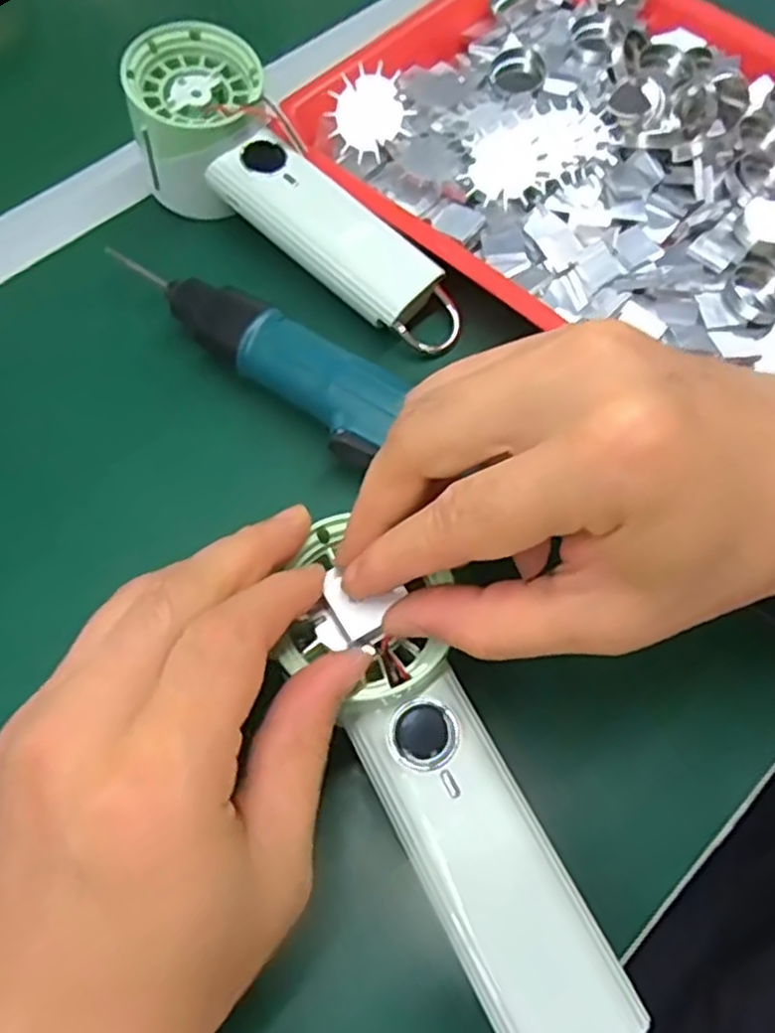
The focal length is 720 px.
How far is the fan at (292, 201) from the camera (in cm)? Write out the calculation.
Opposite edges: (151, 28), (432, 356)
Physical size ~ 21.0 cm
Size in pixels = sqrt((432 - 151)**2 + (356 - 28)**2) = 432 px
Depth = focal length * physical size / size in pixels = 720 * 21.0 / 432 = 35.0 cm
